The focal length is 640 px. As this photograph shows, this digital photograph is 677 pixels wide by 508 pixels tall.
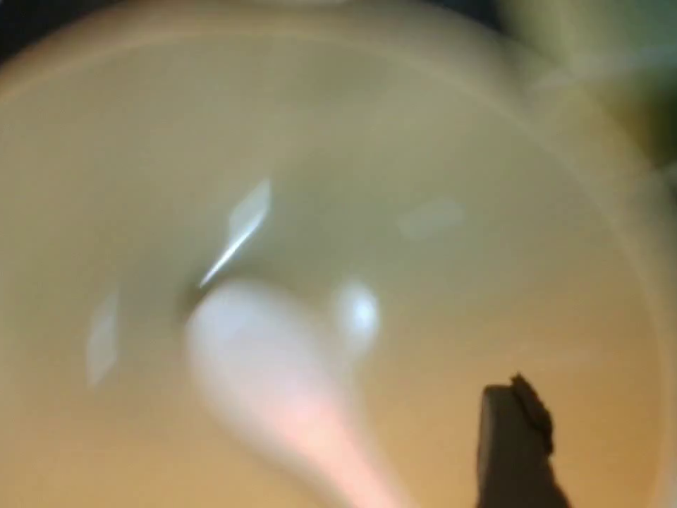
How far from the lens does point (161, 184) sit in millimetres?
224

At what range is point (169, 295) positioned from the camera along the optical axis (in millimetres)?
250

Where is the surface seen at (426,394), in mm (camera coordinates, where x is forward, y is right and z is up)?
(242, 34, -54)

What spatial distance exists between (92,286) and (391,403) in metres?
0.12

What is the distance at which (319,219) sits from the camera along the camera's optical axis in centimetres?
24.3

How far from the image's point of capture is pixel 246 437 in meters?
0.26

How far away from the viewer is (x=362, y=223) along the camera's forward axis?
0.24 m

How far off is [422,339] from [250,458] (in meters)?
0.08

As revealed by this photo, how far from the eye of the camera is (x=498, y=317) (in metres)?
0.23

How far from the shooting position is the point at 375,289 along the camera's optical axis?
0.817 feet

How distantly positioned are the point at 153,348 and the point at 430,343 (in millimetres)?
107

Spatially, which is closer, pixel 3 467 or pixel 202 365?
pixel 3 467

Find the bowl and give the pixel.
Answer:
[407,142]

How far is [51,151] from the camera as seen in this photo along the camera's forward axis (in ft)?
0.66

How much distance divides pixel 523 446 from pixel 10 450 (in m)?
0.18

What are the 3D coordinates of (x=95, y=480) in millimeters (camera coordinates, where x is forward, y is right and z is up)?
(225, -83, -78)
